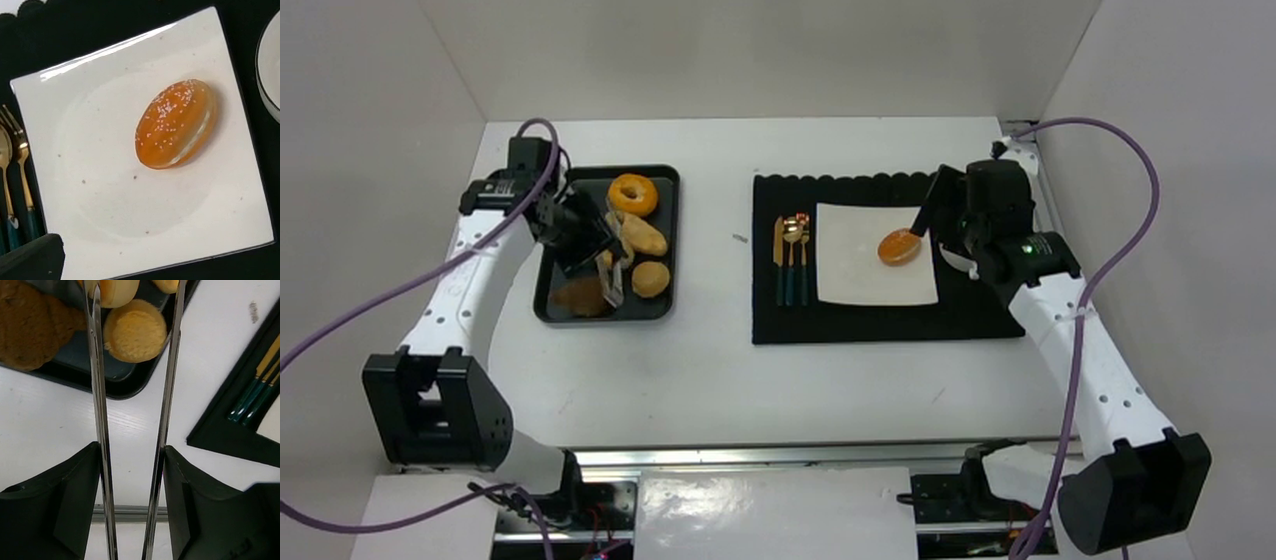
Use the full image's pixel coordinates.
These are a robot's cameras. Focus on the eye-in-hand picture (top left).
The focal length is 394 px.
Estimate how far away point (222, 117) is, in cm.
34.3
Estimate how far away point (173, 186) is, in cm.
35.5
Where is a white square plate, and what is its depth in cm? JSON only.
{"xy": [120, 217], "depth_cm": 36.7}
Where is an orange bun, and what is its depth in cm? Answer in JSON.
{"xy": [175, 122], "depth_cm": 31.3}
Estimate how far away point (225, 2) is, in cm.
35.5
